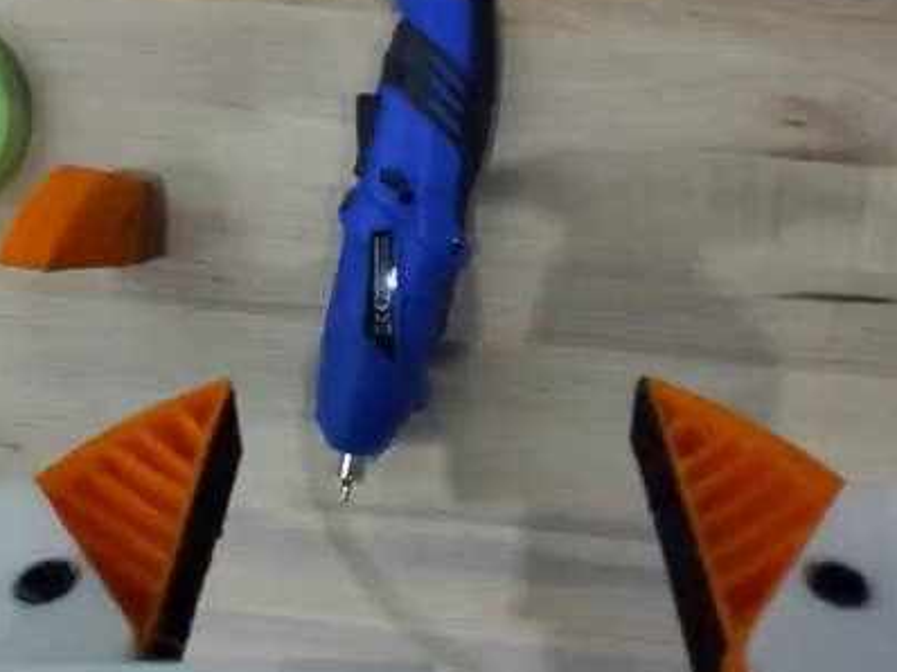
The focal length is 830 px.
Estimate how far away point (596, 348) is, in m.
0.374
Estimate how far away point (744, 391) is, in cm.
37.4
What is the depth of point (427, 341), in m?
0.344
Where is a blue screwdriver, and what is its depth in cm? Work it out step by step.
Position in the image: (427, 113)
Edge pixels: (344, 224), (470, 246)
Size in pixels = sqrt((470 - 344)^2 + (246 - 224)^2) = 128 px
Actual size ≈ 5.3 cm
Distance from the camera = focal length * actual size / size in pixels = 830 * 5.3 / 128 = 34.4 cm
